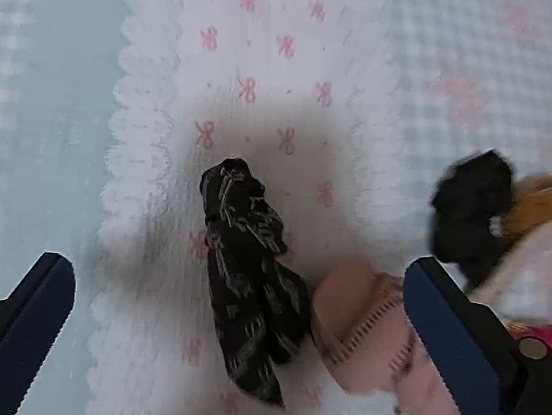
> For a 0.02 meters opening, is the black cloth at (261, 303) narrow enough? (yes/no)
no
